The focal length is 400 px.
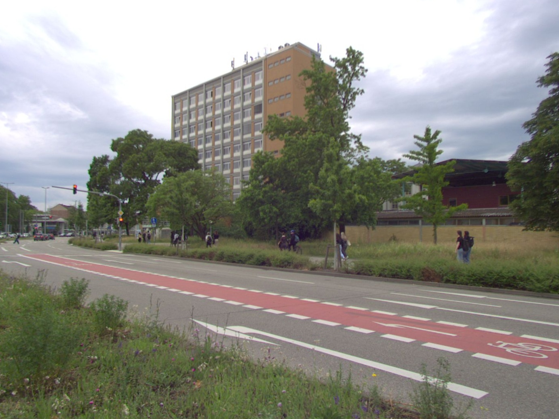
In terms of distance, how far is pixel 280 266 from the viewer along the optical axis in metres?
20.1

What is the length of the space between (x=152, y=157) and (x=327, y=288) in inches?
2496

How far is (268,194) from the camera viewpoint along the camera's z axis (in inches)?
1177

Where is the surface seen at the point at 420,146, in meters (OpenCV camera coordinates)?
(9.06, -3.90, 26.36)

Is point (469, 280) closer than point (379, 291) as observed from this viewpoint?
No

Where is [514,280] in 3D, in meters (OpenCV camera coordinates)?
(7.21, 2.12, 12.60)

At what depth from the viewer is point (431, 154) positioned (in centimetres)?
2519

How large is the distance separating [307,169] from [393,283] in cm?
1630

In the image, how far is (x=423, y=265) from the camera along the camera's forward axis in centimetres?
1471

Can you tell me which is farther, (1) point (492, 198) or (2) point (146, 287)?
(1) point (492, 198)

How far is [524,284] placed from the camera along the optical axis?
40.5ft

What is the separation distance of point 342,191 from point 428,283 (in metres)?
6.02

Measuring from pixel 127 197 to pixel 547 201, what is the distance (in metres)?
67.3

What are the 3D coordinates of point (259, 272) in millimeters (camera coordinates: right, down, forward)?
(-950, 2834, 18513)

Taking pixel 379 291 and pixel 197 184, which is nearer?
pixel 379 291

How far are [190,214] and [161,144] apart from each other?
47655mm

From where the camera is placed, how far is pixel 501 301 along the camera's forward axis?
34.9 ft

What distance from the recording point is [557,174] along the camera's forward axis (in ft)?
67.6

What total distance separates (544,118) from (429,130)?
612 cm

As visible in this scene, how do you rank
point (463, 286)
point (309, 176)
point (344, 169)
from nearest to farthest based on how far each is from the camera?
1. point (463, 286)
2. point (344, 169)
3. point (309, 176)

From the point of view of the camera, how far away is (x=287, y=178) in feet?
107

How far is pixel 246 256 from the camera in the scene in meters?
22.0

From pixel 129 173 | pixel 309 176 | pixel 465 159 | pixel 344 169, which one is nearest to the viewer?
pixel 344 169
